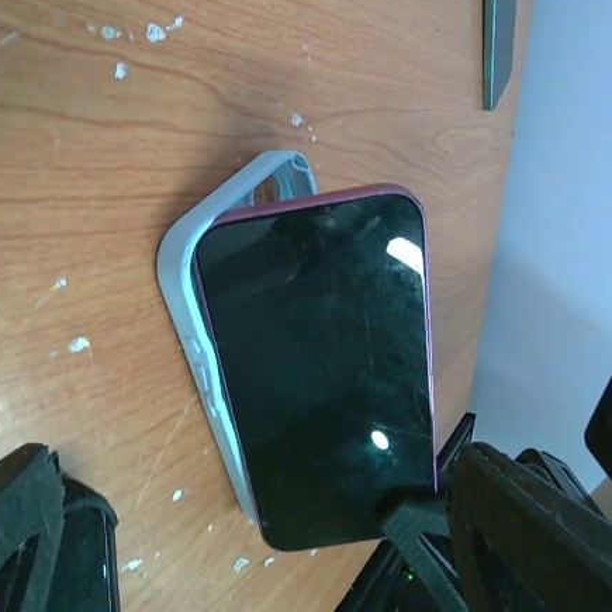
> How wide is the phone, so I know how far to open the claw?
About 70 millimeters.
